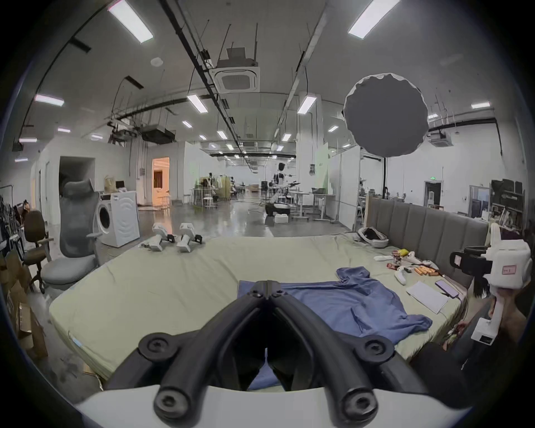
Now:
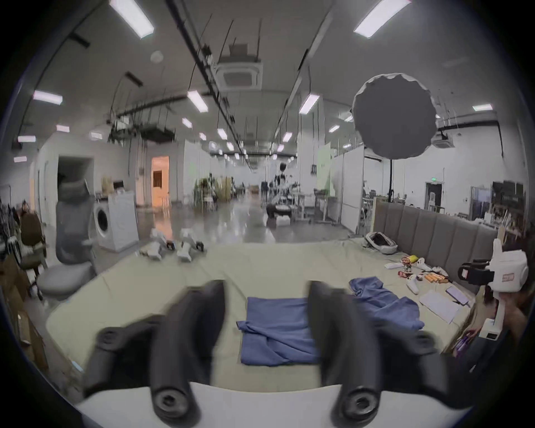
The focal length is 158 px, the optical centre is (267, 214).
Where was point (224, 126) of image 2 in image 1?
[224, 127]
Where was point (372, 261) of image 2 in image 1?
[362, 254]
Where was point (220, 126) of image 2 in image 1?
[220, 128]
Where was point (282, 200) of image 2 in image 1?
[280, 199]
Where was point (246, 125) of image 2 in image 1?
[245, 126]
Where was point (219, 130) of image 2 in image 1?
[219, 131]
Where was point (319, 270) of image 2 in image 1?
[308, 261]
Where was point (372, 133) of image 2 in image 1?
[364, 132]
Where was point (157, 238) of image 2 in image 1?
[158, 230]
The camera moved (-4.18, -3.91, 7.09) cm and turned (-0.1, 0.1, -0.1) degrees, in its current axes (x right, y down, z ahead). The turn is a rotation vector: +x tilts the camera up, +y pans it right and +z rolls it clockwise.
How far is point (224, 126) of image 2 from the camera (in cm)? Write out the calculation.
Match in image 1: (224, 127)
Lens distortion: too large to triangulate
Depth by eye: about 663.5 cm
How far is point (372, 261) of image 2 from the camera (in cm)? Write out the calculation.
Match in image 1: (362, 254)
Lens distortion: too large to triangulate
Depth by eye: about 82.9 cm
